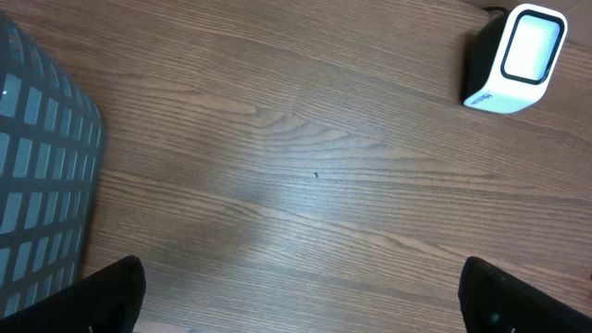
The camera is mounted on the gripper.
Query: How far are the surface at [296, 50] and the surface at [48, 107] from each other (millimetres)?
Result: roughly 288 millimetres
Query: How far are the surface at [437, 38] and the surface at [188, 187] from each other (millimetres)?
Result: roughly 418 millimetres
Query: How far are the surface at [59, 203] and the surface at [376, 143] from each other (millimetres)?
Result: roughly 360 millimetres
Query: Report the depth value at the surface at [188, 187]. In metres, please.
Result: roughly 0.369 metres
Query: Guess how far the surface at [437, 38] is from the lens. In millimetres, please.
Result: roughly 451 millimetres
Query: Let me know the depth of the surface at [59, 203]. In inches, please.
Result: roughly 10.0 inches
